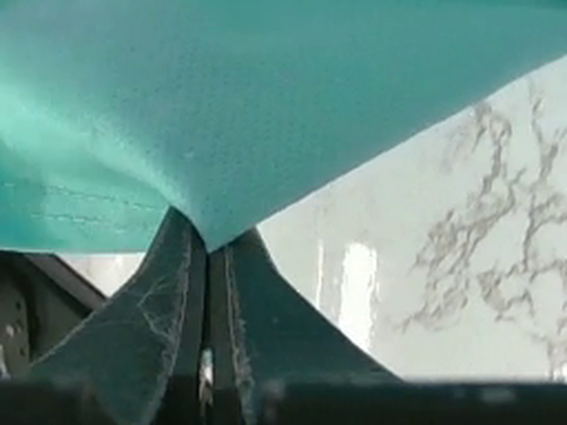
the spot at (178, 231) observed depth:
0.13 metres
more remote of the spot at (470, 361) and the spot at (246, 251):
the spot at (470, 361)
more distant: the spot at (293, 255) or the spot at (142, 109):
the spot at (293, 255)
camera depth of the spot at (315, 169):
0.15 metres
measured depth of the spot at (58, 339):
0.57 metres
